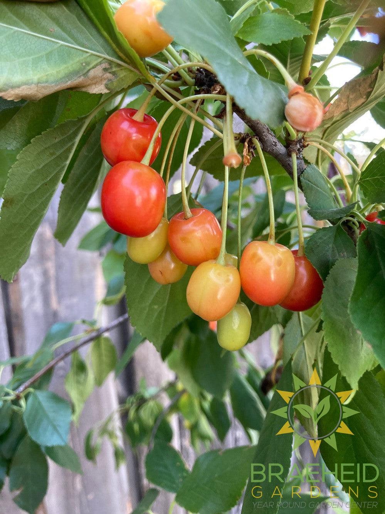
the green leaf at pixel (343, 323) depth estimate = 16.4 cm.
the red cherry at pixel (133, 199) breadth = 1.7 cm.
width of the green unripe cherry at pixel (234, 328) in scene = 1.0 cm.
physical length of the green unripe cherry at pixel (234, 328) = 1.4 cm.
